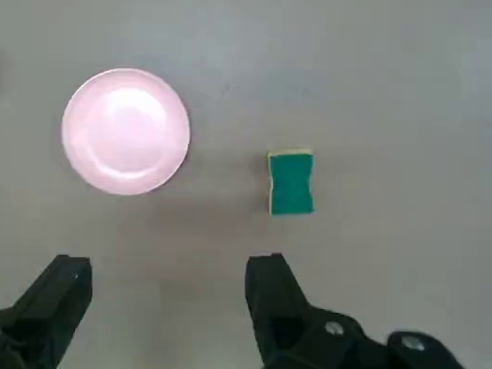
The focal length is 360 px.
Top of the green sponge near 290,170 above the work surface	2.3 cm
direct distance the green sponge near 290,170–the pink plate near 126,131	26.9 cm
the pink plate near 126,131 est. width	19.8 cm
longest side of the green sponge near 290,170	10.2 cm
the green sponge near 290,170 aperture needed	6.1 cm
